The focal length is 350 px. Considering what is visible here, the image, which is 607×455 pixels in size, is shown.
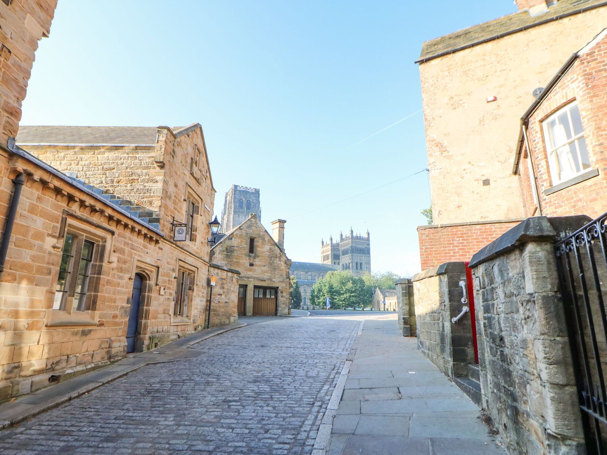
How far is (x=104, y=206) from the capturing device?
27.5ft

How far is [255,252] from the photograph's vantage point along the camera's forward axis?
2806 centimetres

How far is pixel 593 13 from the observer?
38.8 ft

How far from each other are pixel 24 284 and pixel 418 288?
857cm

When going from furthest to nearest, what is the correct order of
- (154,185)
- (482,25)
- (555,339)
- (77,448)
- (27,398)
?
(482,25) > (154,185) > (27,398) > (77,448) > (555,339)

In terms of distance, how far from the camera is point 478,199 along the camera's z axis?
1193 cm

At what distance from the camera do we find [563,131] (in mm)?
7984

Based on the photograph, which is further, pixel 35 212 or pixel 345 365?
pixel 345 365

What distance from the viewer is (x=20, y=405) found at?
5.48 meters

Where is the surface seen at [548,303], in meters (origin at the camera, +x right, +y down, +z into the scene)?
(1.89, 0.59, 2.70)

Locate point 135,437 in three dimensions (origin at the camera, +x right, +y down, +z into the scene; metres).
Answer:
(-2.05, 2.57, 4.27)

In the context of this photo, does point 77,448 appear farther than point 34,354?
No

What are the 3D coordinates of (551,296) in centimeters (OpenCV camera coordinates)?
(191, 53, 270)

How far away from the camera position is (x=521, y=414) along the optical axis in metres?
3.17

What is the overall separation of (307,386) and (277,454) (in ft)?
9.20

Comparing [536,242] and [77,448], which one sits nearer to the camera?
[536,242]

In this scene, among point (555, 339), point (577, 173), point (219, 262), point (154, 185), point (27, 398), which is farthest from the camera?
point (219, 262)

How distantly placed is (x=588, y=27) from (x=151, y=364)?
55.9 feet

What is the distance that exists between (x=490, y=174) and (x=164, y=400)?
1167 centimetres

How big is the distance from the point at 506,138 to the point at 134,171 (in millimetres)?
12786

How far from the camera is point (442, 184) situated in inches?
494

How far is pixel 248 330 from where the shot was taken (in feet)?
51.4

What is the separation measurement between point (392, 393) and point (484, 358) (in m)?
1.77
